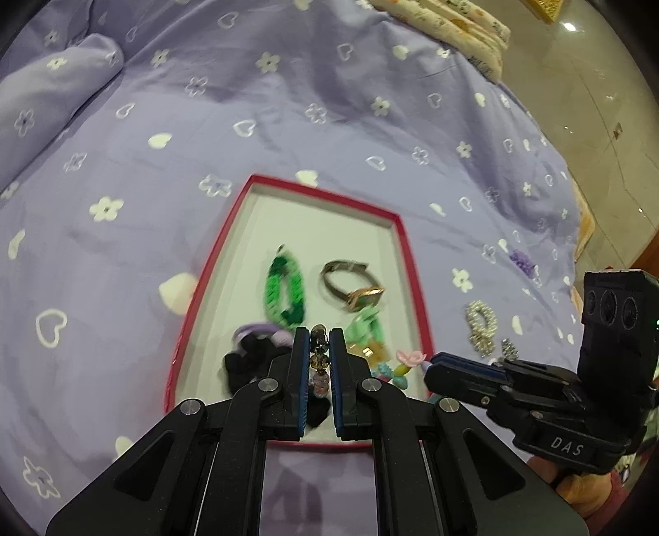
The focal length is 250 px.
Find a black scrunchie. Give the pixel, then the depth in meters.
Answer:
(247, 363), 0.169 meters

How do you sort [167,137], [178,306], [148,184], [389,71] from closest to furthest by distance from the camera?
1. [178,306]
2. [148,184]
3. [167,137]
4. [389,71]

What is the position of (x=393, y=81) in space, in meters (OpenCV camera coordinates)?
(0.161, -0.401, 0.410)

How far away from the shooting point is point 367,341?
0.220m

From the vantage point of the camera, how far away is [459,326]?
284 mm

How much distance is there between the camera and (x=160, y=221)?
23.2 cm

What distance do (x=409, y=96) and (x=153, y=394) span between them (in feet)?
2.100

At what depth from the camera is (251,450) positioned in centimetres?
5.1

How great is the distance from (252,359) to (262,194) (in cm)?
22.1

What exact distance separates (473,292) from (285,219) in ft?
0.969

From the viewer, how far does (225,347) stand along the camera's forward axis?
0.188 m

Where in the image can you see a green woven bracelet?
(284, 291)

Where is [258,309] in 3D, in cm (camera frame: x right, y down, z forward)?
(-5.3, 3.4, 22.0)

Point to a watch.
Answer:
(354, 285)

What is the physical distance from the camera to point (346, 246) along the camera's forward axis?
0.307 meters

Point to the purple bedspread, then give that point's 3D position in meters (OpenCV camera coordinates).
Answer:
(206, 124), at (-0.183, -0.241, 0.339)

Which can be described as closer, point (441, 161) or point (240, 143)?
point (240, 143)

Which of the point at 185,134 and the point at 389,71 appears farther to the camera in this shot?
the point at 389,71

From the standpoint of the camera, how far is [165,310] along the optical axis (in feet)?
0.601

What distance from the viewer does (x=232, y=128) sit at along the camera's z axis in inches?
13.99

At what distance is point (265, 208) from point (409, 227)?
218 mm
